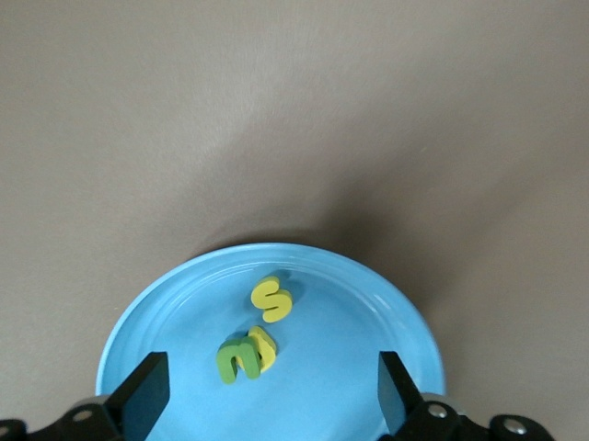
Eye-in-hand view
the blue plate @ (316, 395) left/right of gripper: right
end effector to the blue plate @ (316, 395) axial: 0.051 metres
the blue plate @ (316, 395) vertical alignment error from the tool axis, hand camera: down 0.048 metres
